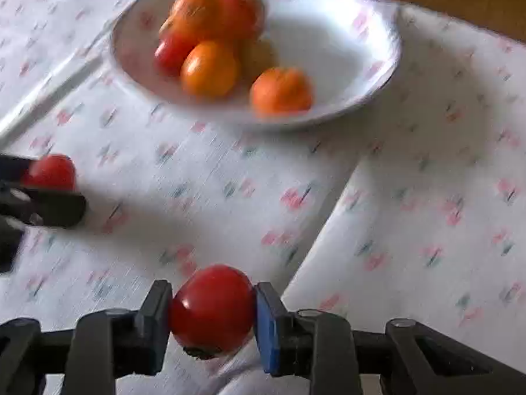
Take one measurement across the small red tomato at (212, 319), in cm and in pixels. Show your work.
Physical size ~ 2.7 cm
Edges: (203, 268), (219, 352)
Apparent size = sqrt((219 - 203)**2 + (352 - 268)**2) = 86 px
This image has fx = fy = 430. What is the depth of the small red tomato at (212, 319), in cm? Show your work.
Depth = focal length * physical size / apparent size = 430 * 2.7 / 86 = 13.5 cm
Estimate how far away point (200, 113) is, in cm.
21.2
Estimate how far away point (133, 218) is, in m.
0.211
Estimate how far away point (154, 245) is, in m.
0.201
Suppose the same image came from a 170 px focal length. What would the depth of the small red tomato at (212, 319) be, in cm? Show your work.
Depth = focal length * physical size / apparent size = 170 * 2.7 / 86 = 5.3 cm
